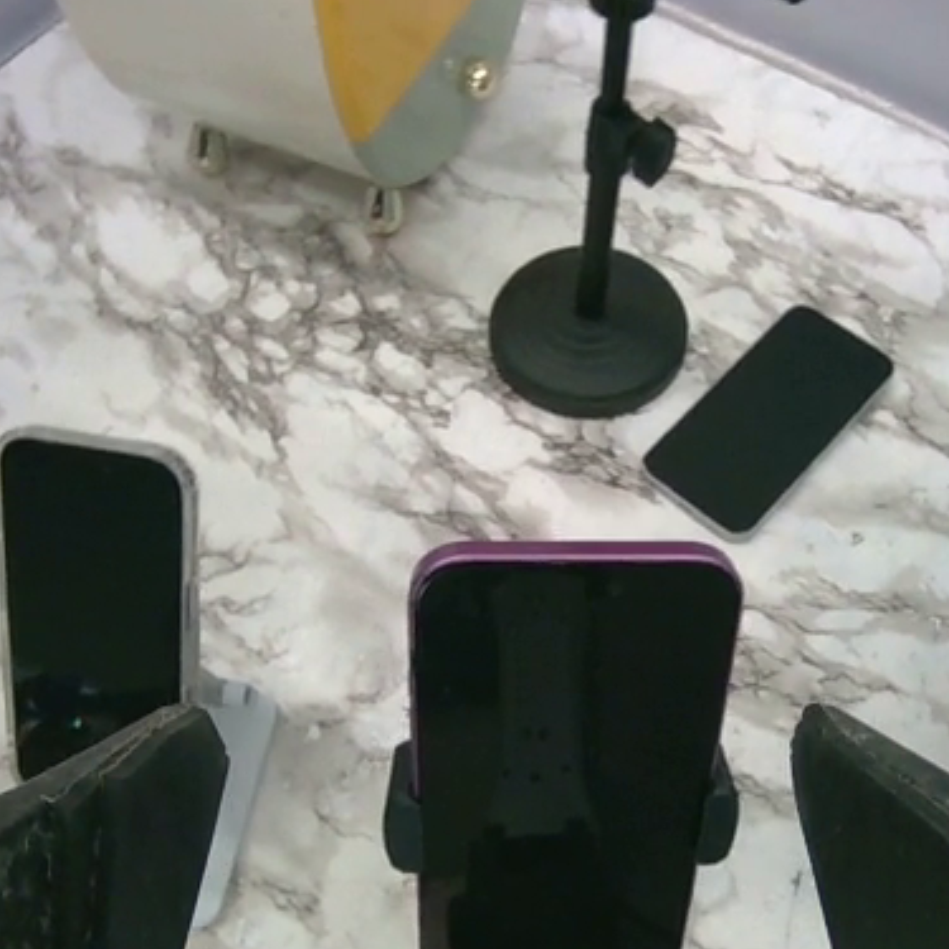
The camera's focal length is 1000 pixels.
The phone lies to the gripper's right.
